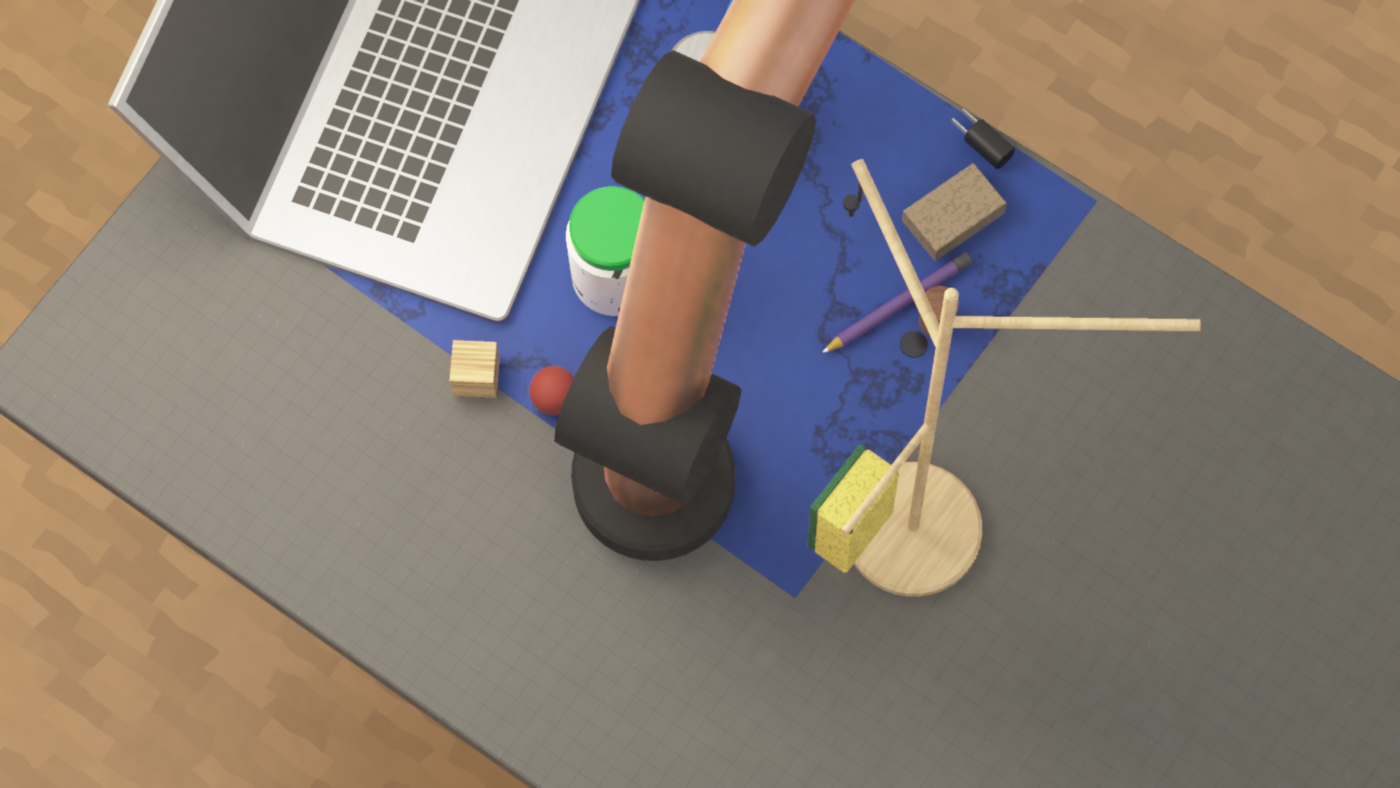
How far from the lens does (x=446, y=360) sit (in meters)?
2.578

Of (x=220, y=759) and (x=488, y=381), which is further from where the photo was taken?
(x=220, y=759)

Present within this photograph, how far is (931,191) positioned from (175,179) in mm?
637

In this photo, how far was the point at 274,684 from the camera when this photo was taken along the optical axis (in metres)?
3.394

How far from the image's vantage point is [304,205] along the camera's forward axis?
2.613 meters

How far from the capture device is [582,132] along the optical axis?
8.642 ft

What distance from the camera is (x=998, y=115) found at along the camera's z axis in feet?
11.857

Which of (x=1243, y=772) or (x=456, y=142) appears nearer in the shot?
(x=1243, y=772)

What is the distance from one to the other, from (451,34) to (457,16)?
1.8 centimetres

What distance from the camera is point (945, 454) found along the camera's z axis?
2544 millimetres

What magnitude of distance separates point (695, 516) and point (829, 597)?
0.415ft

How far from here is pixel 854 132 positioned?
2.643m

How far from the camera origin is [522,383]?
2569 millimetres

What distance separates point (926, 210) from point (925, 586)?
32.2cm

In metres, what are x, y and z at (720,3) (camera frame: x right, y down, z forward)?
(0.018, -0.336, 2.686)

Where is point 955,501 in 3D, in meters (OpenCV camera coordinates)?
(0.206, 0.086, 2.515)

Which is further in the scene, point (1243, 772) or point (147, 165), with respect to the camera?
point (147, 165)
